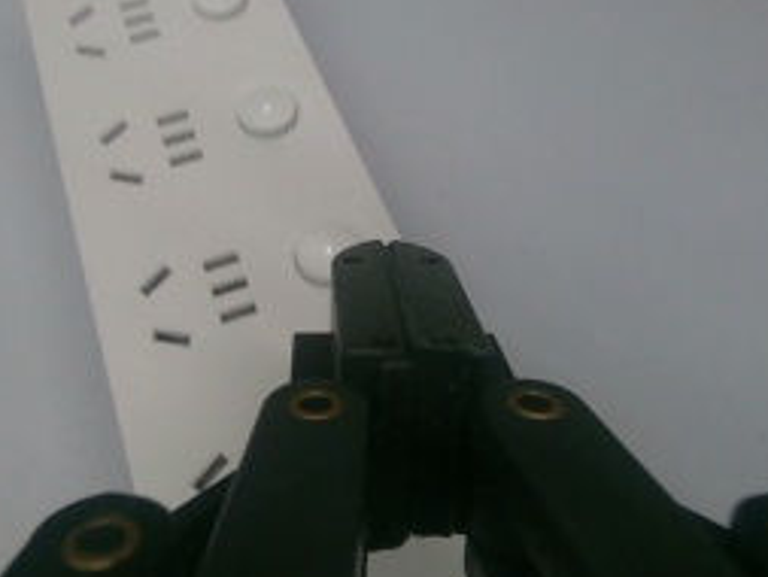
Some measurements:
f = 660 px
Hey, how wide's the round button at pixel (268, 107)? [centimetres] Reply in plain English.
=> About 1.4 cm, judging by the image.
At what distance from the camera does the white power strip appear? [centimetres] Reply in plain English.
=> I'd say 15.0 cm.
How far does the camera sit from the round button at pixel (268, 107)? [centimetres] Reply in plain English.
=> Roughly 16.0 cm from the viewpoint.
